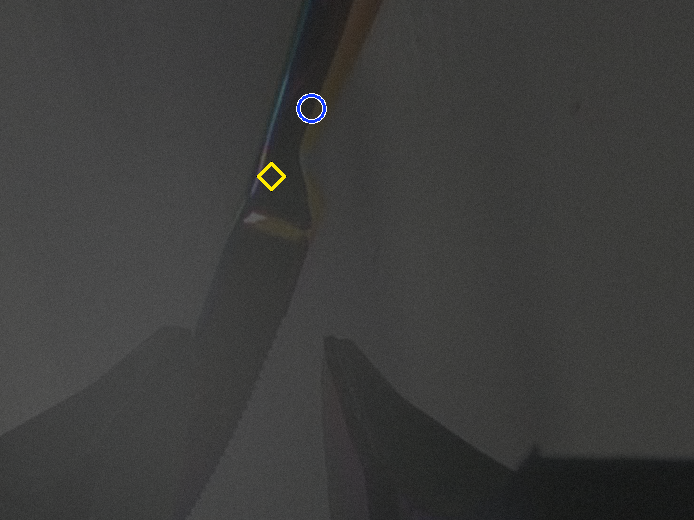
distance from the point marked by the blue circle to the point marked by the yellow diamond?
0.7 inches
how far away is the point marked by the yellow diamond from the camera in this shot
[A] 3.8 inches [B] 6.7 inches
[B]
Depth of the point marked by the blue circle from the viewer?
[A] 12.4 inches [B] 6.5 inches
[B]
